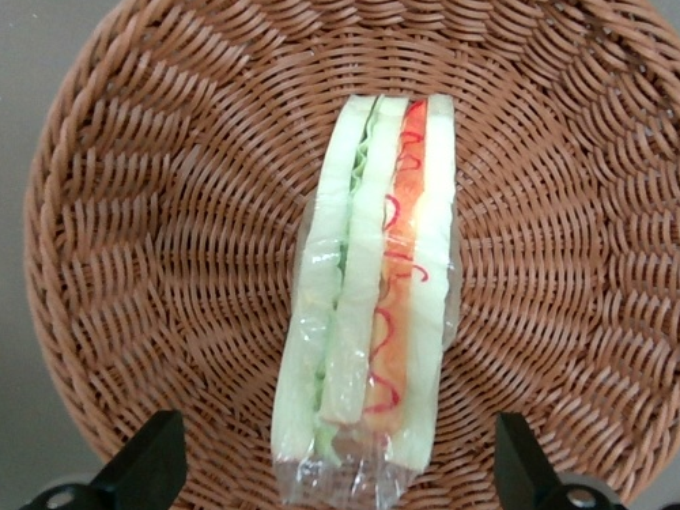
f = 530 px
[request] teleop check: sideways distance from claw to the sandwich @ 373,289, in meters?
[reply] Right: 0.009 metres.
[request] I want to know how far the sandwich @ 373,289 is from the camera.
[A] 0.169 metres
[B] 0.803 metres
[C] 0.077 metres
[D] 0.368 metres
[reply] A
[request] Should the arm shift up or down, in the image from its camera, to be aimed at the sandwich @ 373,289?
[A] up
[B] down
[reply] A
